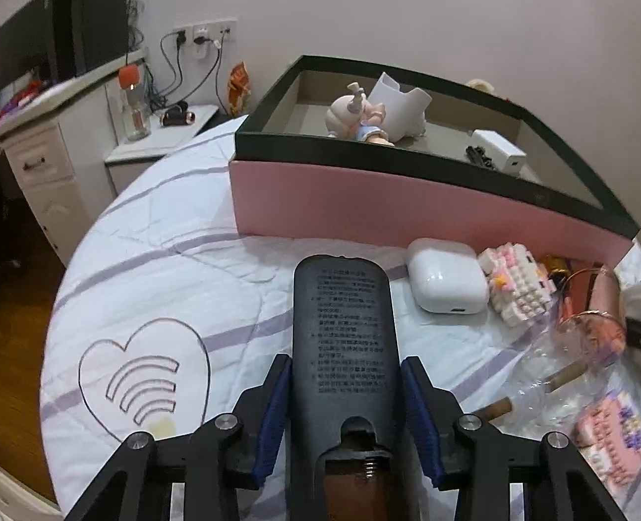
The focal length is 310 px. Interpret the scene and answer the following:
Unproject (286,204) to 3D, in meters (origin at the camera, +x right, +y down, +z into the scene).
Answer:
(-0.017, -0.028, 0.153)

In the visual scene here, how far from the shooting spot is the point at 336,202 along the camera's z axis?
0.150 m

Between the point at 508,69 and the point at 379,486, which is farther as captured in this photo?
the point at 508,69

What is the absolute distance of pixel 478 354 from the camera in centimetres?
12.6

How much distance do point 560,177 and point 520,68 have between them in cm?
109.3

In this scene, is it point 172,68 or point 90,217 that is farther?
point 172,68

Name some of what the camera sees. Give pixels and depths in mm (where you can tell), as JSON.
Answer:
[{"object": "desk", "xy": [29, 124]}, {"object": "white earbud case", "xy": [447, 282], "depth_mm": 136}, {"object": "black remote control", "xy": [343, 357], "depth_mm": 107}]

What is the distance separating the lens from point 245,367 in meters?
0.114

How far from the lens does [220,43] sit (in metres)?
0.853

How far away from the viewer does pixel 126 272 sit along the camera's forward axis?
139 millimetres

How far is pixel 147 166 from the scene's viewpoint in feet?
2.678

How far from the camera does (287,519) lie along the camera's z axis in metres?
0.075

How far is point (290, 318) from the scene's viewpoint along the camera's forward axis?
0.132 m

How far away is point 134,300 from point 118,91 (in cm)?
99.4

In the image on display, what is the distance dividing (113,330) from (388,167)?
0.490 ft

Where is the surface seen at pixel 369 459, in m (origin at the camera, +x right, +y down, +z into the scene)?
(0.015, 0.063, 0.081)

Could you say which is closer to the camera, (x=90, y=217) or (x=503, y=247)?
(x=503, y=247)

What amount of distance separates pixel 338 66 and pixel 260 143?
234mm
